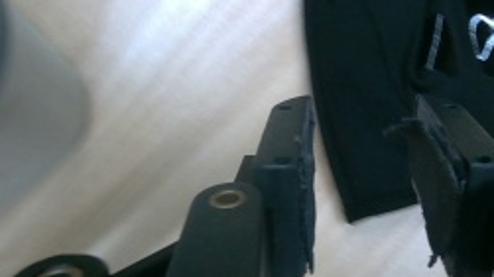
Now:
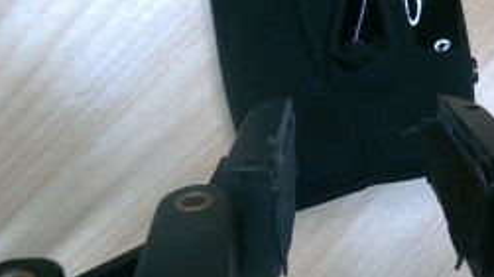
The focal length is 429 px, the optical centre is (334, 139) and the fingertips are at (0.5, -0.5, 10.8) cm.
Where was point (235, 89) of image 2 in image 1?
[325, 108]
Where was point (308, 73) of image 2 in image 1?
[388, 95]
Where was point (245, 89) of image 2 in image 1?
[333, 107]
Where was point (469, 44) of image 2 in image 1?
out of view
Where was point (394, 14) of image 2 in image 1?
[464, 45]
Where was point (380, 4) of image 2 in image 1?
[452, 36]
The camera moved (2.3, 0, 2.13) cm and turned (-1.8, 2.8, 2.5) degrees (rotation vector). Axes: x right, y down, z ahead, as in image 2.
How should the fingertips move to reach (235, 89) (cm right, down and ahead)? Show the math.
Same point in image 1: (325, 108)
Lens distortion: small
With the camera's turn undone = (325, 108) rotated by (1.8, -2.8, -2.5) degrees = (302, 95)
Disparity in x = 302 - 235 = 67 px
Pixels from centre = 302 - 334 = -32 px
Depth = (focal length × move right - pixels from centre × move ahead) / disparity = (429 × 2.3 - (-32) × 2.13) / 67 = (986.7 - (-68.16)) / 67 = 1054.86 / 67 = 15.7 cm
Right of the camera = (x - centre x) × depth / focal length = (235 - 334) × 15.7 / 429 = -3.6 cm
Down from the camera = (y - centre y) × depth / focal length = (89 - 139) × 15.7 / 429 = -1.8 cm
Offset = (right, down, depth) - fingertips = (-3.6, -1.8, 15.7) - (0.5, -0.5, 10.8) = (-4.1, -1.3, 4.9) cm
If I closed now, would that point be between the fingertips? no
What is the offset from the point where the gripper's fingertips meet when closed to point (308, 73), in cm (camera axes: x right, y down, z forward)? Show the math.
Same point in image 1: (388, 95)
Lens distortion: small
With the camera's turn undone = (388, 95) rotated by (1.8, -2.8, -2.5) degrees = (365, 80)
Disparity in x = 365 - 308 = 57 px
Pixels from centre = 365 - 334 = 31 px
Depth = (focal length × move right - pixels from centre × move ahead) / disparity = (429 × 2.3 - 31 × 2.13) / 57 = (986.7 - 66.03) / 57 = 920.67 / 57 = 16.2 cm
Right of the camera = (x - centre x) × depth / focal length = (308 - 334) × 16.2 / 429 = -1.0 cm
Down from the camera = (y - centre y) × depth / focal length = (73 - 139) × 16.2 / 429 = -2.5 cm
Offset = (right, down, depth) - fingertips = (-1.0, -2.5, 16.2) - (0.5, -0.5, 10.8) = (-1.5, -2.0, 5.4) cm
If I closed now, would that point be between the fingertips? no
